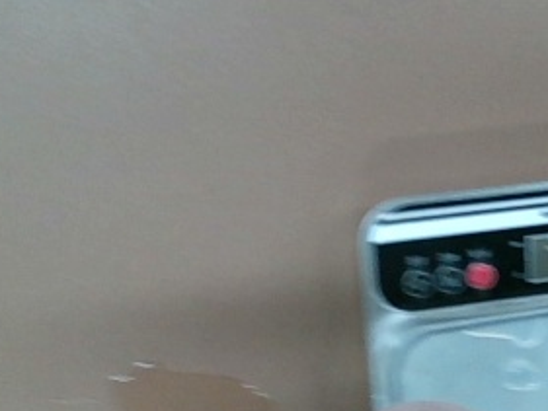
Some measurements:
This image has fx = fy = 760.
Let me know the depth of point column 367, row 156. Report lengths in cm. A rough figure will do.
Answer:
Seen from the camera, point column 367, row 156 lies at a depth of 34 cm.
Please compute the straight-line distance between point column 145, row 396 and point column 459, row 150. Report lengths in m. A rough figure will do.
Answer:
The actual distance between point column 145, row 396 and point column 459, row 150 is close to 0.18 m.
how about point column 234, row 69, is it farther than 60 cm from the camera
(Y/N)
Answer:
N
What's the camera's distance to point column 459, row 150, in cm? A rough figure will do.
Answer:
Point column 459, row 150 lies at roughly 34 cm from the camera.
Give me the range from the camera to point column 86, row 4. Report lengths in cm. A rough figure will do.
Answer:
The depth of point column 86, row 4 is 32 cm.
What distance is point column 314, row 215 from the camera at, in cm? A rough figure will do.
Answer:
Relative to the camera, point column 314, row 215 sits at a depth of 34 cm.
